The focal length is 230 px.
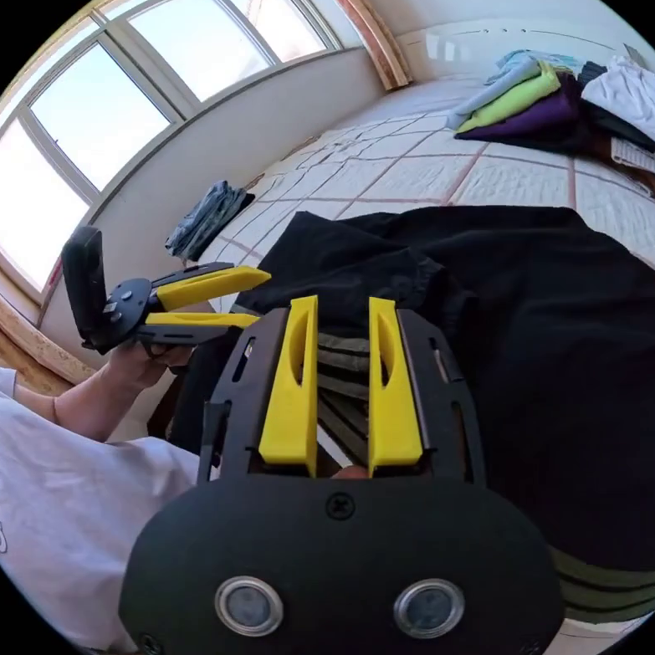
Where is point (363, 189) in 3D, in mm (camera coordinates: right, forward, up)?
(70, 433, 288)

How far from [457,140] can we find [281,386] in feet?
2.135

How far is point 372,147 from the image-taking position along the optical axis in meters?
0.573

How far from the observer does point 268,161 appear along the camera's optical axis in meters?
1.132

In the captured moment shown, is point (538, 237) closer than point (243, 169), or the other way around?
point (538, 237)

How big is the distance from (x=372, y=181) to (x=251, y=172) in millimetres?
1023

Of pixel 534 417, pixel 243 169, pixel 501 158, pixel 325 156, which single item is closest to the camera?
pixel 534 417

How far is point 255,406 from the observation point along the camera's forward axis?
0.072 metres

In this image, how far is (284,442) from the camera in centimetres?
6.3

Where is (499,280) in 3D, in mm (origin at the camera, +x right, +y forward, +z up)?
(152, 170, 43)

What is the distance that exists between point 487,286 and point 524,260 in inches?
1.90

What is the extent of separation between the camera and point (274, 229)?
530mm

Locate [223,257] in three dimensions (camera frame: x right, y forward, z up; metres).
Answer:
(-0.299, 0.618, 0.200)

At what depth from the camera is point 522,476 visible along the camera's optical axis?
0.326ft

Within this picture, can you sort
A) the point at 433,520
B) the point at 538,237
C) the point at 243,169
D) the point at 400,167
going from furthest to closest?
the point at 243,169, the point at 400,167, the point at 538,237, the point at 433,520

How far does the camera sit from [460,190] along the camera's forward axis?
11.57 inches

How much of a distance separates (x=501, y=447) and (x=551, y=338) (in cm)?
8.8

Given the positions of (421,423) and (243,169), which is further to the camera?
(243,169)

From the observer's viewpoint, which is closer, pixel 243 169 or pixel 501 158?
pixel 501 158

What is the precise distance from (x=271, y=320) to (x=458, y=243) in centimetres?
20.2

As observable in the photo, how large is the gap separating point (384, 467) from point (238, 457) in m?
0.042

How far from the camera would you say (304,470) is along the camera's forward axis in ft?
0.197

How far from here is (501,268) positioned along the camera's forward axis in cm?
17.2
